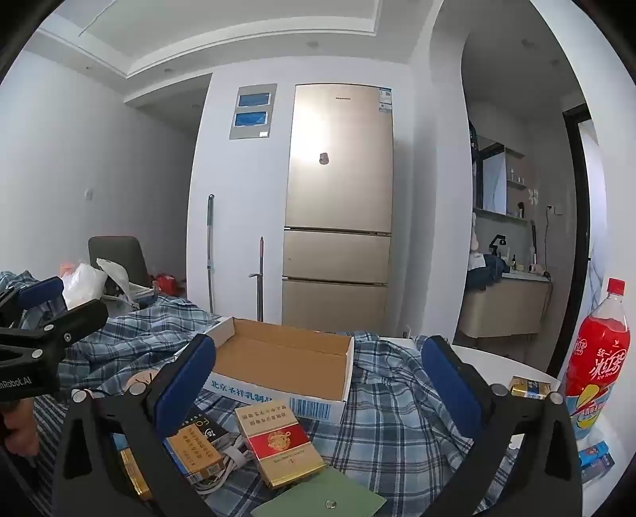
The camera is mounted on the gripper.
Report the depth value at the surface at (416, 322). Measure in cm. About 139 centimeters
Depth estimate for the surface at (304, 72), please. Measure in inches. About 60 inches
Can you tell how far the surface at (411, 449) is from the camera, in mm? About 202 millimeters
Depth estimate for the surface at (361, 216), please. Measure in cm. About 116 centimeters
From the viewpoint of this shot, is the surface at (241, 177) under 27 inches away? No
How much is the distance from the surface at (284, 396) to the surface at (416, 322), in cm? About 132 centimeters
